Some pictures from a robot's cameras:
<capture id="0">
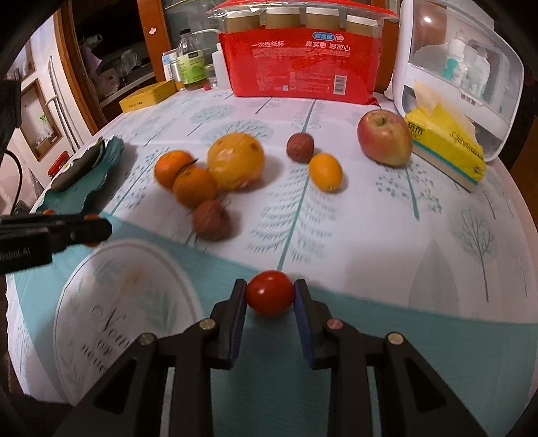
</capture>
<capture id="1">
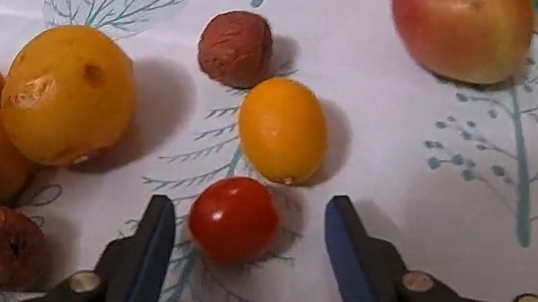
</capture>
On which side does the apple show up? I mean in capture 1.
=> right
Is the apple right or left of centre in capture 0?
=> right
